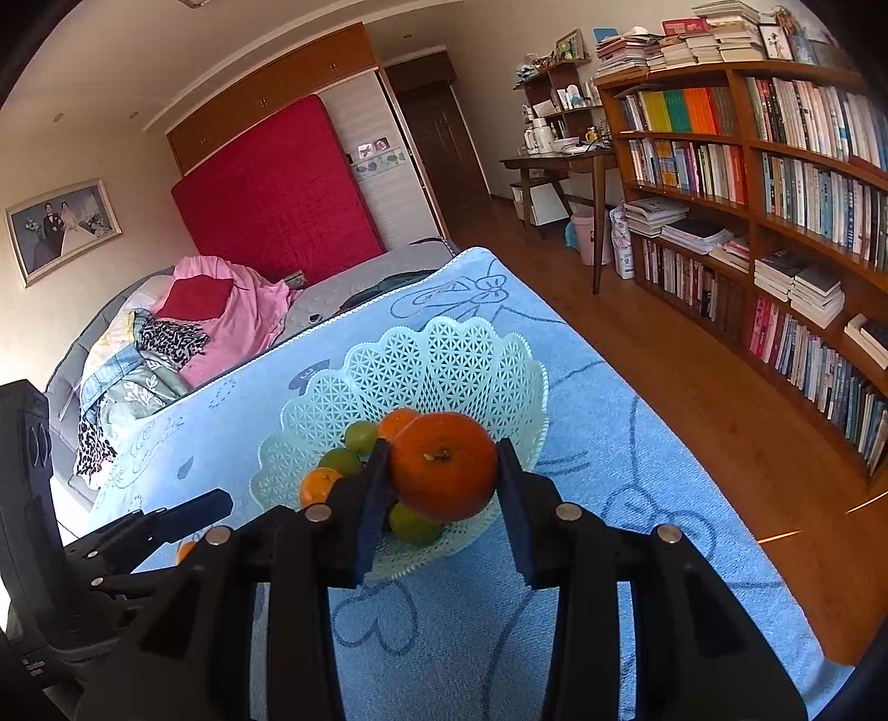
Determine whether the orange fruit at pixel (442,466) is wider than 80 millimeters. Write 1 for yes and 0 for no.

0

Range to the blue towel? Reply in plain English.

It's roughly 135 millimeters from the lens.

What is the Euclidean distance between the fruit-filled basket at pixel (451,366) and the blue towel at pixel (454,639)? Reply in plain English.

Roughly 205 millimeters in a straight line.

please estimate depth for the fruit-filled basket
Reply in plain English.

About 284 millimeters.

